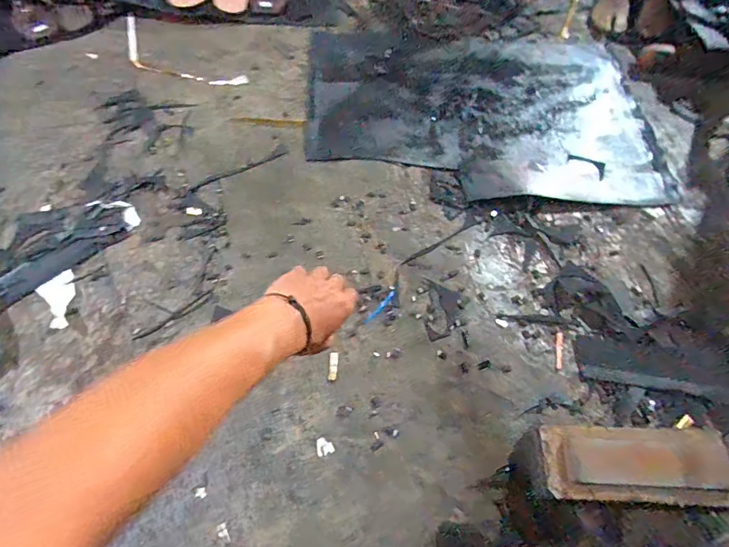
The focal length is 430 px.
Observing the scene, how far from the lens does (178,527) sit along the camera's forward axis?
20.83 inches

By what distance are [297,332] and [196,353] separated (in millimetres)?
109

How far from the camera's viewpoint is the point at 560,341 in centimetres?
67.3

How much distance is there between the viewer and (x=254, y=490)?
555mm

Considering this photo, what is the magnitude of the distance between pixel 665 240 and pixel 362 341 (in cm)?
57.6

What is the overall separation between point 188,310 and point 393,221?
375 millimetres

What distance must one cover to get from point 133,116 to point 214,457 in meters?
0.696

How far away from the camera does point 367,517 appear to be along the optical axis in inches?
21.14

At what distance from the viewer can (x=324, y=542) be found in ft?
1.736

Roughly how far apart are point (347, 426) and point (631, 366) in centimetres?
44.2

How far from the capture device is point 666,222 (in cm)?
78.2

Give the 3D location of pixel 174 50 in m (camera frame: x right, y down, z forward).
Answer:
(-0.423, -0.495, 0.947)

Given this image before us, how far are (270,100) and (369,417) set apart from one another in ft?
2.119

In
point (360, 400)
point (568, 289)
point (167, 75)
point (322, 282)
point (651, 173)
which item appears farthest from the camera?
point (167, 75)

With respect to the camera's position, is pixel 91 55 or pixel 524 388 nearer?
pixel 524 388

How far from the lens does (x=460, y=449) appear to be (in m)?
0.572

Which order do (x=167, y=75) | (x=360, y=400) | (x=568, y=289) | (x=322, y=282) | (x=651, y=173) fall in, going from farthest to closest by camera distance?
(x=167, y=75)
(x=651, y=173)
(x=568, y=289)
(x=360, y=400)
(x=322, y=282)

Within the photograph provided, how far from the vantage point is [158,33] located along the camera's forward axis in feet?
3.202

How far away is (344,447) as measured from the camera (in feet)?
1.901

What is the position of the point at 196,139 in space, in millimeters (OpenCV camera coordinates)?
(-335, -267, 848)

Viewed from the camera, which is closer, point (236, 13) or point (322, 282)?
point (322, 282)

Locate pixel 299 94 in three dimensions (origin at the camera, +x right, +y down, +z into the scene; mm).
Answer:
(-134, -370, 885)

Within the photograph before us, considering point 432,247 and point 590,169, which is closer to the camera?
point 432,247
